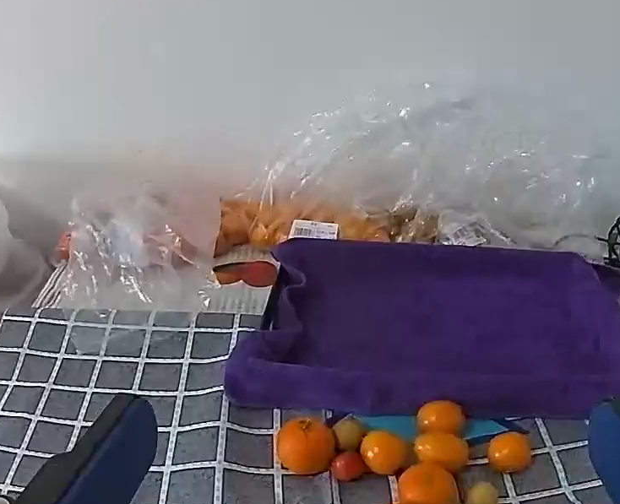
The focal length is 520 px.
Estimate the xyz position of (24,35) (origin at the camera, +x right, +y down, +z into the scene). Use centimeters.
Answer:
(-40.0, -29.1, 59.1)

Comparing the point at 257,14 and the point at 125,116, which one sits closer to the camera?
the point at 257,14

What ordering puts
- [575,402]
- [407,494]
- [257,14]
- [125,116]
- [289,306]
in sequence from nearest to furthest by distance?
[407,494]
[575,402]
[289,306]
[257,14]
[125,116]

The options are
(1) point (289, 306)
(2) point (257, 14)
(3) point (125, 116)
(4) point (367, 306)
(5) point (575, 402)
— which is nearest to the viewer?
(5) point (575, 402)

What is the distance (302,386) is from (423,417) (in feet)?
0.32

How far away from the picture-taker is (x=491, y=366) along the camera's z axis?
17.06 inches

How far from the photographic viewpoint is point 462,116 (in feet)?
2.07

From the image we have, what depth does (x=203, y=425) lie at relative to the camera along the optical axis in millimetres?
385

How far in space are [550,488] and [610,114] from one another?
550mm

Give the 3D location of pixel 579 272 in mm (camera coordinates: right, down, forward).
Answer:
(292, 23, 511)

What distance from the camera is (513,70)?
2.012 ft

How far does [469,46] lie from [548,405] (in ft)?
1.47

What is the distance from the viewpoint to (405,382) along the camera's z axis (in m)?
0.39

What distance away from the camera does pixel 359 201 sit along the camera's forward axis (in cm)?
63.9

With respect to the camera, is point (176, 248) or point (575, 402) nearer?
point (575, 402)

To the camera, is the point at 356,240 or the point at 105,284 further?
the point at 356,240

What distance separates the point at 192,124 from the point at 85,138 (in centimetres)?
15.9

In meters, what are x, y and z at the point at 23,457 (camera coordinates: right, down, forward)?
(-0.233, 0.160, 0.345)

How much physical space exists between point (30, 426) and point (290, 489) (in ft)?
0.74

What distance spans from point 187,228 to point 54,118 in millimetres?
290

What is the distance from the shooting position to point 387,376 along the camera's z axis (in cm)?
38.7

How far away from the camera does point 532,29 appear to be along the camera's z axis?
1.919ft

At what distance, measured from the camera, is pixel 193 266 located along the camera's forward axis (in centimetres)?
52.5
